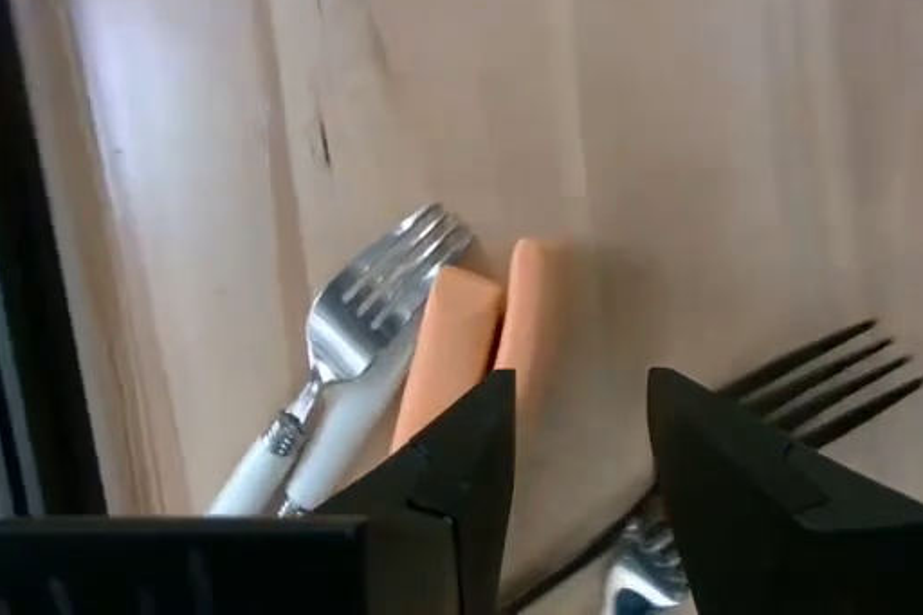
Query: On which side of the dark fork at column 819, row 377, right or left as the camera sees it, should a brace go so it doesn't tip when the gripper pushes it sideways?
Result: right
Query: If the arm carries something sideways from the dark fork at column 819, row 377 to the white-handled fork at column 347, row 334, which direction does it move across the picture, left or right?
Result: left
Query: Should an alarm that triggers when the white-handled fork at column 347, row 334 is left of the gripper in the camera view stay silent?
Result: no
